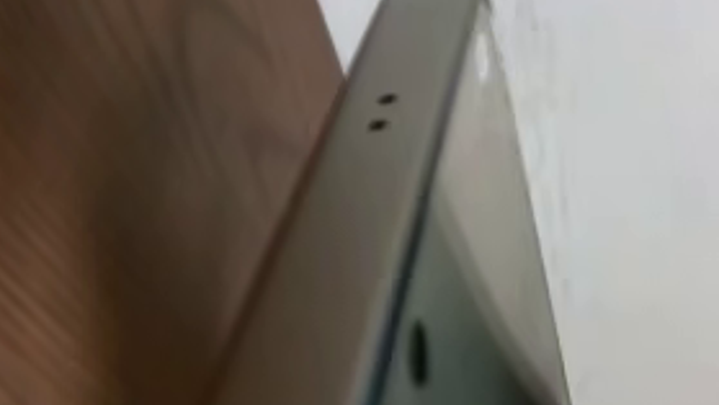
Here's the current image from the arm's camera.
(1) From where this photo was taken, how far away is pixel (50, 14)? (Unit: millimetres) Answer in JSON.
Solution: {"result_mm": 362}
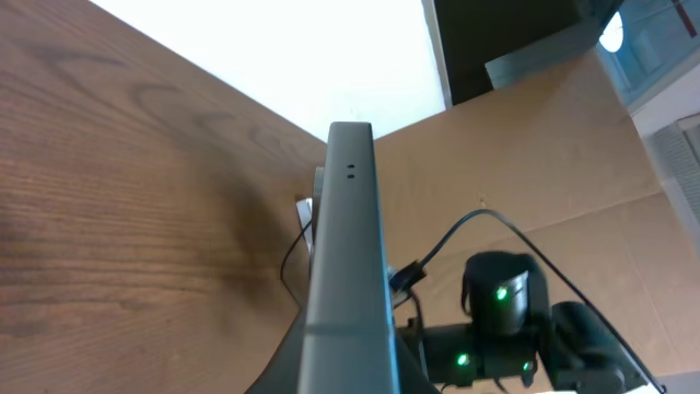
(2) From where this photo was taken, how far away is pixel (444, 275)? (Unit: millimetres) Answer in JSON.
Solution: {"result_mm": 1002}
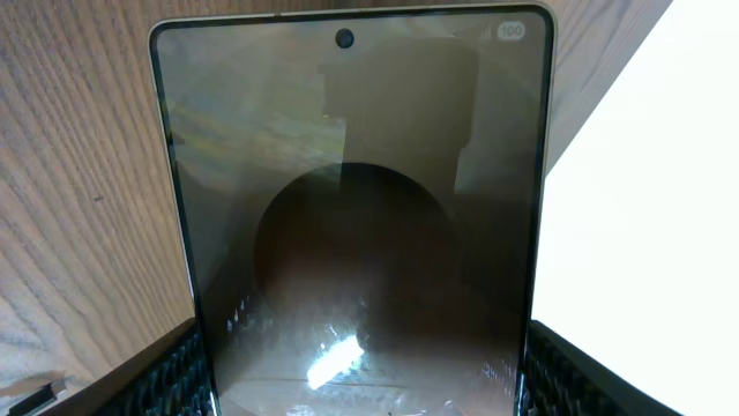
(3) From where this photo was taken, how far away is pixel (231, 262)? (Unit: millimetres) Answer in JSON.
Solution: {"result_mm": 87}
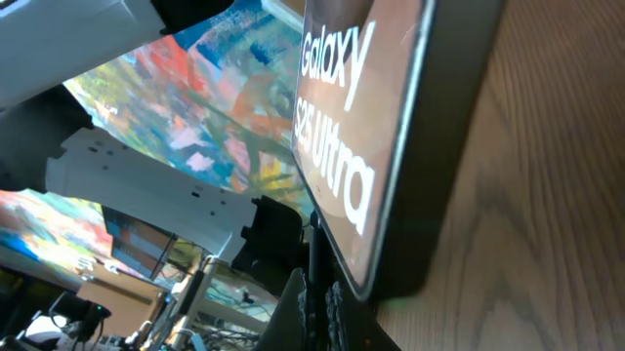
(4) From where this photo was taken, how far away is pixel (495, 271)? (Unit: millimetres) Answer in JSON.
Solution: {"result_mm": 259}
